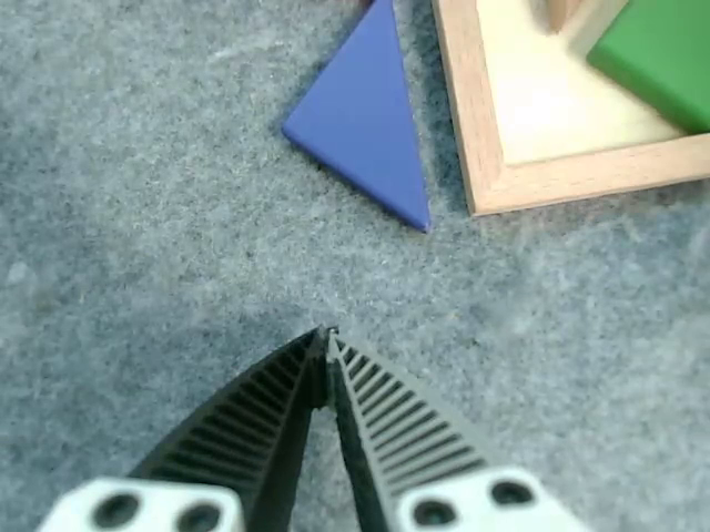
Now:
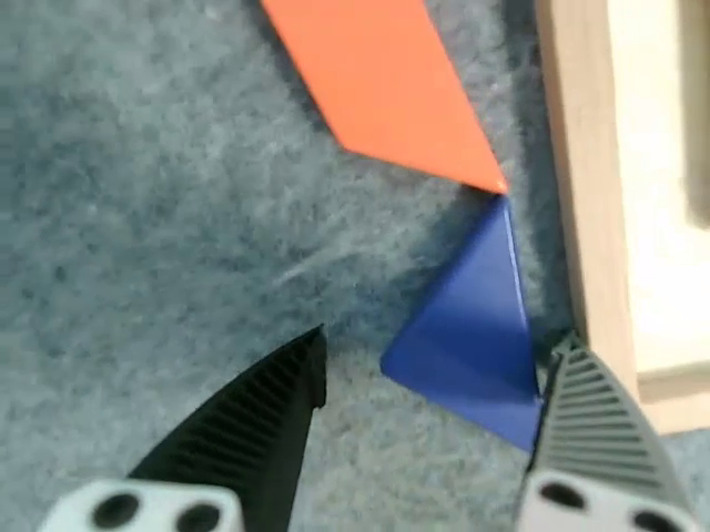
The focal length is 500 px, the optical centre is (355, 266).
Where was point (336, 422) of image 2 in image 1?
[239, 209]
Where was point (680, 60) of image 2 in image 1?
out of view
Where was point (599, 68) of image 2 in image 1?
out of view
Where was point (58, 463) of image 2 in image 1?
out of view
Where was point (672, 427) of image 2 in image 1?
[541, 194]
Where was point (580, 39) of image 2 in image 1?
out of view
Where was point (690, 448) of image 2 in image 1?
[573, 249]
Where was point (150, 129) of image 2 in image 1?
out of view
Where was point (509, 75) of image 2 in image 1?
out of view
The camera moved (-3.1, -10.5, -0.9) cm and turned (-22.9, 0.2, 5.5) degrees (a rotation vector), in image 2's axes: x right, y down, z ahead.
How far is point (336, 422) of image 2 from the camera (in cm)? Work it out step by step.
In image 1: (239, 209)
Lens distortion: small
Without the rotation = (239, 209) rotated by (22.9, -0.2, -5.5) degrees = (205, -1)
Disparity in y = -1 − 422 = -423 px
Pixels from centre = -1 − 266 = -267 px
Depth = (focal length × move down − pixels from centre × move ahead) / disparity = (500 × (-10.5) − (-267) × (-0.9)) / (-423) = (-5250 − 240.3) / (-423) = -5490.3 / (-423) = 13.0 cm
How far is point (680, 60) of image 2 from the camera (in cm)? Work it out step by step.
In image 1: out of view, so can't triangulate
Estimated depth ≈ 9.7 cm
